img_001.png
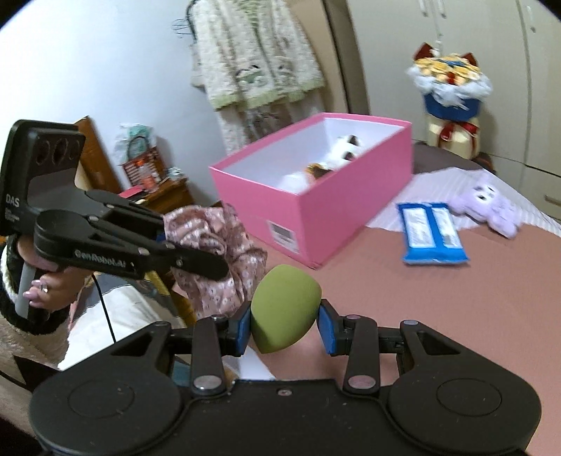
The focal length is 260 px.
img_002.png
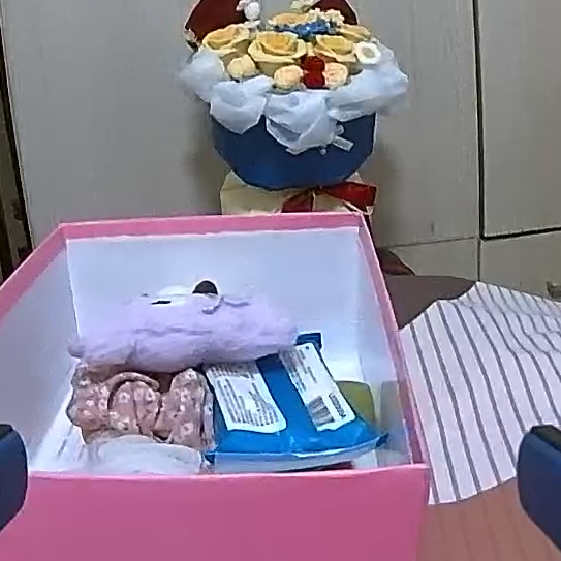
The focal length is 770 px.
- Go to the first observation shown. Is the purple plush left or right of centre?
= right
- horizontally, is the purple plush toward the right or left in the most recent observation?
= left
